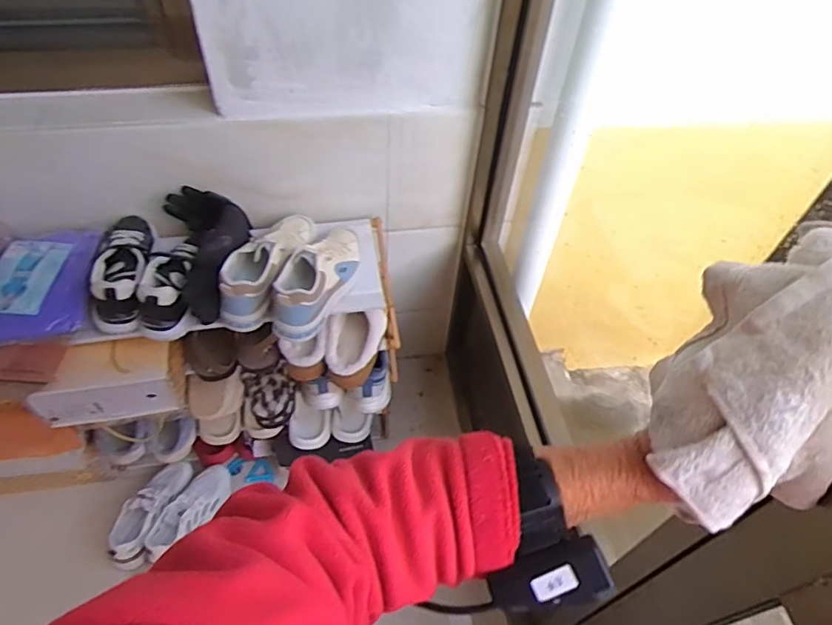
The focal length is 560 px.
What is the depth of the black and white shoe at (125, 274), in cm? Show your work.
Edges: (129, 215), (107, 333)
Real size across the view ~ 21.6 cm
Apparent size = sqrt((129 - 107)**2 + (333 - 215)**2) = 120 px
Distance from the camera = focal length * real size / apparent size = 560 * 21.6 / 120 = 100.8 cm
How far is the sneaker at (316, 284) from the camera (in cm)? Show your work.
Edges: (351, 229), (276, 333)
Real size across the view ~ 24.0 cm
Apparent size = sqrt((351 - 276)**2 + (333 - 229)**2) = 128 px
Distance from the camera = focal length * real size / apparent size = 560 * 24.0 / 128 = 105.0 cm
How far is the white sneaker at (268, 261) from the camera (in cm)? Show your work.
Edges: (295, 214), (230, 329)
Real size across the view ~ 24.8 cm
Apparent size = sqrt((295 - 230)**2 + (329 - 214)**2) = 132 px
Distance from the camera = focal length * real size / apparent size = 560 * 24.8 / 132 = 105.2 cm
